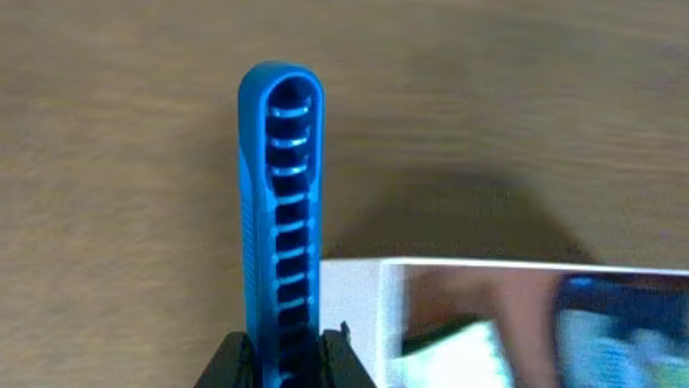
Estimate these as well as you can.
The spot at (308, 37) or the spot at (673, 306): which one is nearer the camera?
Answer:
The spot at (673, 306).
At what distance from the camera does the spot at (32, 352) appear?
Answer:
236 mm.
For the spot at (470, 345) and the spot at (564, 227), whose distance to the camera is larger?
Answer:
The spot at (564, 227).
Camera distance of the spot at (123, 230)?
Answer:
256 mm.
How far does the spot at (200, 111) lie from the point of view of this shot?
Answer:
277 mm.
